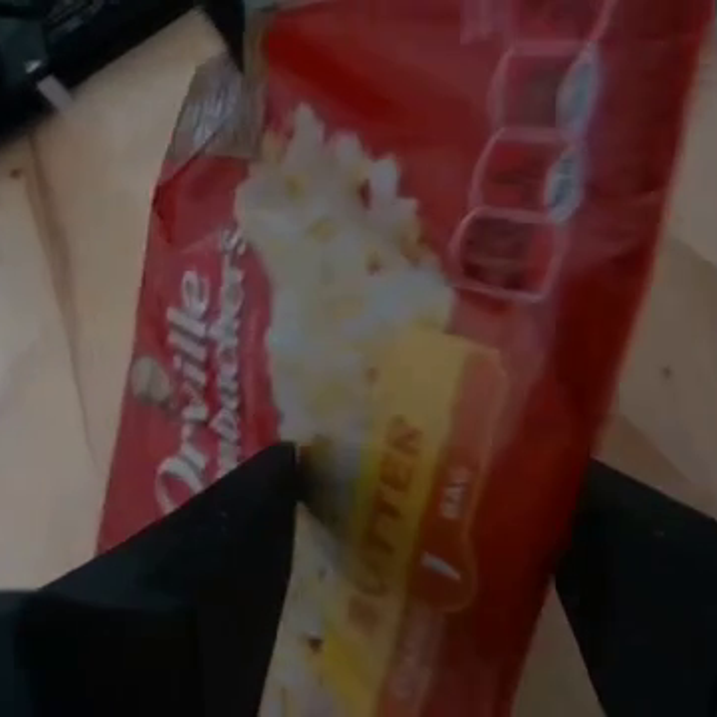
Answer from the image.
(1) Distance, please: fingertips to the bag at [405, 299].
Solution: 0.033 m, roughly.
